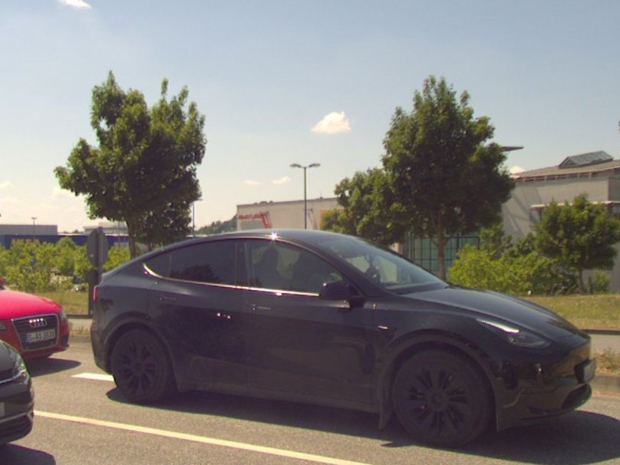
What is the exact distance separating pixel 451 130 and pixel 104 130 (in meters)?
13.0

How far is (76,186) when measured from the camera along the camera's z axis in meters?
27.4

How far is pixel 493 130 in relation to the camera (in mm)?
31153

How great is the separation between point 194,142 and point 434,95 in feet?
30.6

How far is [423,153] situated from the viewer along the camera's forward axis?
29.7m

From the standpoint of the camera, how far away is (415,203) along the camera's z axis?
30711mm

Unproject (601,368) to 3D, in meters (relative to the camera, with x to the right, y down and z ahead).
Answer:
(2.15, 1.00, 6.12)

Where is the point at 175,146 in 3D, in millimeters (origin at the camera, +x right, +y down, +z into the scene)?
(-5006, -3092, 28019)

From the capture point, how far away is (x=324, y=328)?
607 cm

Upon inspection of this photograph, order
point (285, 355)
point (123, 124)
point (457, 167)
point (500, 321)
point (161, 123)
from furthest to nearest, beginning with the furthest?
point (457, 167)
point (161, 123)
point (123, 124)
point (285, 355)
point (500, 321)

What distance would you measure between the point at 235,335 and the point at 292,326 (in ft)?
1.74

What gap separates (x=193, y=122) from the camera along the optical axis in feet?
93.4

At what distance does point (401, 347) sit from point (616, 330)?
9849mm

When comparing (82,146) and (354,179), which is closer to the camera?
(82,146)

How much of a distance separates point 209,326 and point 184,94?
2410 cm

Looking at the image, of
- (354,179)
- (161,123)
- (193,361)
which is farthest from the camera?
(354,179)

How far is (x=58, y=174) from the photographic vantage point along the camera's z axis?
2776 cm

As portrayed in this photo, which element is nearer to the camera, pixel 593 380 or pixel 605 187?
pixel 593 380

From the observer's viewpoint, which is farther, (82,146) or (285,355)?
(82,146)

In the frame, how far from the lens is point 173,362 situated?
22.9 ft

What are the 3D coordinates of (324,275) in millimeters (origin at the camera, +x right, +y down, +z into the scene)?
(116, 412, 7512)

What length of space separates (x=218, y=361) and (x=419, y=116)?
79.9ft

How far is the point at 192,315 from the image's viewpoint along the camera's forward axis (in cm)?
679
